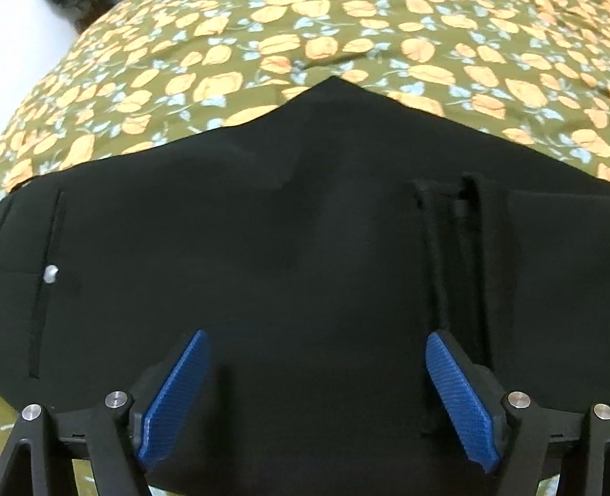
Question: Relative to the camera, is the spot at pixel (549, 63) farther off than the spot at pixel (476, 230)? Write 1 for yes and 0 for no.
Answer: 1

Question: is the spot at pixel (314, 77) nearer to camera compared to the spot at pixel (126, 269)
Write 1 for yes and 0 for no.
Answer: 0

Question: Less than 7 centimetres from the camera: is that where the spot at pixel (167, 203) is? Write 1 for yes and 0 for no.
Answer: 0

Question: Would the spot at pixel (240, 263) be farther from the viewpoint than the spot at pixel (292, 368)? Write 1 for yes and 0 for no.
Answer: 1

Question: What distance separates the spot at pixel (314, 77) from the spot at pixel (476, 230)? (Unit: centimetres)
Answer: 20.7 centimetres

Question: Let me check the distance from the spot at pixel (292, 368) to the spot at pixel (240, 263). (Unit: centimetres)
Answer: About 5.6 centimetres, straight-line.

